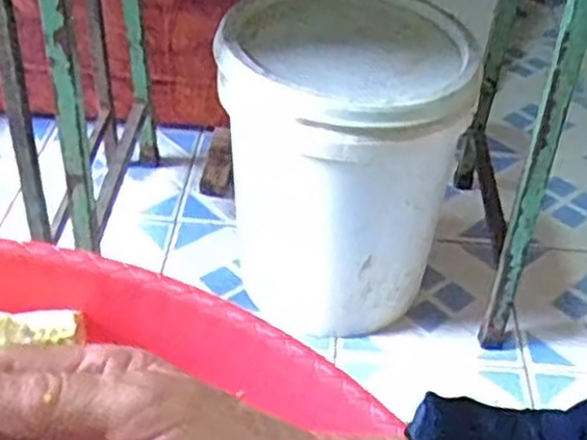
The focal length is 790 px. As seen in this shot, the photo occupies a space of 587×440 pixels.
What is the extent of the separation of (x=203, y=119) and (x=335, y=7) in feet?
1.438

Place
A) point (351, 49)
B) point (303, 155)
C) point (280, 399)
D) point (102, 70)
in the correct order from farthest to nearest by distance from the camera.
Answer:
point (102, 70)
point (351, 49)
point (303, 155)
point (280, 399)

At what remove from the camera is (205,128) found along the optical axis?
52.68 inches

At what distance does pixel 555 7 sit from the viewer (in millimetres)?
1691

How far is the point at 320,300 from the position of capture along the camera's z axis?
99.9 cm

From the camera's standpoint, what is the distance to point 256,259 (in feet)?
3.421

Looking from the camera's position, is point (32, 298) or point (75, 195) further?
point (75, 195)

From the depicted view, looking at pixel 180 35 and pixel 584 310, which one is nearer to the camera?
pixel 584 310

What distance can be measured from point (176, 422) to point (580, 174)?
1187 mm

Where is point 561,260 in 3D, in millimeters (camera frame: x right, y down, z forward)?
(396, 60, 1149)

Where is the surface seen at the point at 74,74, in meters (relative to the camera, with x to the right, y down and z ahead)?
(-0.225, -0.150, 0.840)

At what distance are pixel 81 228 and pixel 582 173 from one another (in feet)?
2.686

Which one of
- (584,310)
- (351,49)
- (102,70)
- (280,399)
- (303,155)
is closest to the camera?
(280,399)

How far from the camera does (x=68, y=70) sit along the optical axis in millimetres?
840

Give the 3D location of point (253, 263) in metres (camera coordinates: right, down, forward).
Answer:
(-0.052, 0.058, 1.052)

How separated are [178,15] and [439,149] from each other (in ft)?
1.864

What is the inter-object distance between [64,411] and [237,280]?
2.830 ft

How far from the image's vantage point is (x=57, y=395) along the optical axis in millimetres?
236

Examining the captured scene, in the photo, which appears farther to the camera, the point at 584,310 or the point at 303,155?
the point at 584,310

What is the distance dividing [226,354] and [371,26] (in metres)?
0.665

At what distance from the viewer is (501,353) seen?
1.009 m

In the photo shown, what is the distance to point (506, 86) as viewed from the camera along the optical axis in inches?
59.60

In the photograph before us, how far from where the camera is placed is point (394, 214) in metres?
0.907
